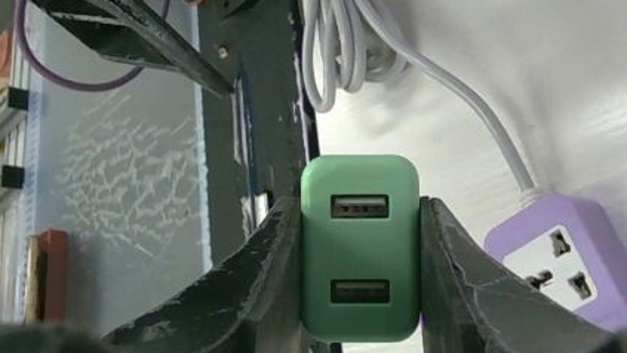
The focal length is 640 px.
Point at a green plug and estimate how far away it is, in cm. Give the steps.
Position in the image: (360, 187)
Endpoints: (360, 156), (360, 341)
Size in the image = 341 - 156 = 185 px
True size ≈ 3.9 cm
Depth = focal length * true size / size in the image = 640 * 3.9 / 185 = 13.5 cm
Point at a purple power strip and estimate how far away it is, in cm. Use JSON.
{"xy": [558, 245], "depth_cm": 27.0}
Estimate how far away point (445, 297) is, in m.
0.09
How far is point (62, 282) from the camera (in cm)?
64.4
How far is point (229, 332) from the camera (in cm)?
7.4
